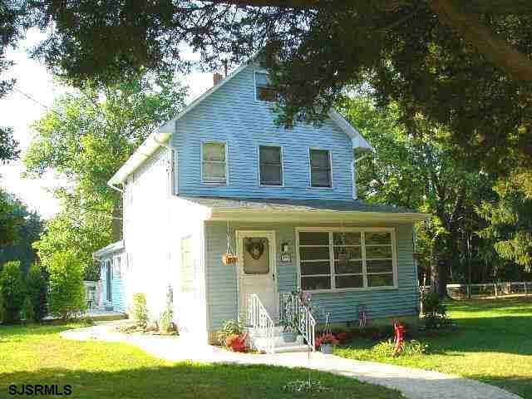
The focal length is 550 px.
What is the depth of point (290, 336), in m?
11.820
